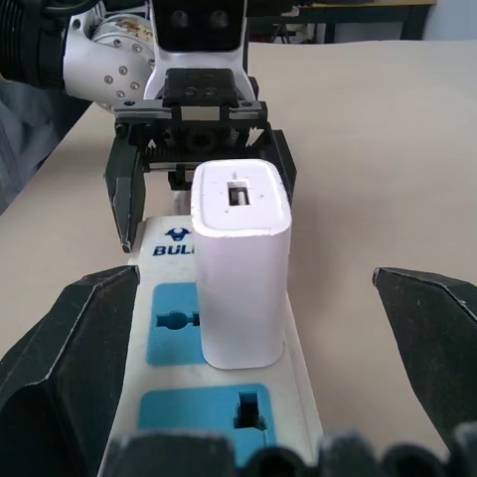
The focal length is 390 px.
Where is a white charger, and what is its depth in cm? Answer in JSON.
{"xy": [241, 211], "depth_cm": 9.7}
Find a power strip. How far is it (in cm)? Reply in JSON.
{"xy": [263, 406], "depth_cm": 10.1}
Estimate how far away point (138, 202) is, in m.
0.18
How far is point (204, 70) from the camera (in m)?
0.20
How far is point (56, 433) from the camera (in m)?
0.06
